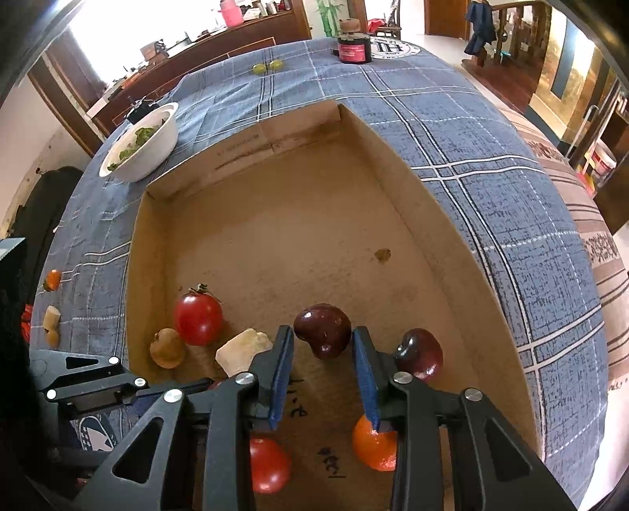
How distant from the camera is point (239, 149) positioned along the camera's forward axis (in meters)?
0.193

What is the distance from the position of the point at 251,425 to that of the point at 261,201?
16.6cm

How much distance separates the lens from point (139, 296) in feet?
0.477

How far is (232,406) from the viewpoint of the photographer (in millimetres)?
64

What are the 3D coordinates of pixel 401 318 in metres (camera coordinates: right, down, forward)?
(0.047, 0.028, 0.134)

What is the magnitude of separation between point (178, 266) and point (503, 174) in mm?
293

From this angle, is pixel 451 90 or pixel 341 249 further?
pixel 451 90

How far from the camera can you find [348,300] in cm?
14.4

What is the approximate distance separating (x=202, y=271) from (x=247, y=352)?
0.090 metres

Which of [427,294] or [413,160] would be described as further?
[413,160]

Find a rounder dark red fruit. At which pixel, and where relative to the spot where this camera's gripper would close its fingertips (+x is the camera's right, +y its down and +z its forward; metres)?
(322,334), offset (0.000, -0.005, -0.013)

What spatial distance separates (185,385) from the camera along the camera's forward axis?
0.369 ft

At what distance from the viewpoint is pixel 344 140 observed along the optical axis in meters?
0.201

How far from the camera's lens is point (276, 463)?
0.090 meters

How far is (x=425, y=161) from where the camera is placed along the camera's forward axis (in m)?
0.180

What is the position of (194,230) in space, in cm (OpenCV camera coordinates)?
(-11.1, -3.5, 19.1)

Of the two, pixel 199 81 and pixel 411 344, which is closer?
pixel 411 344

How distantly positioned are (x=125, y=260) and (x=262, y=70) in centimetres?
40.3

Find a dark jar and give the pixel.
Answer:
(354, 49)
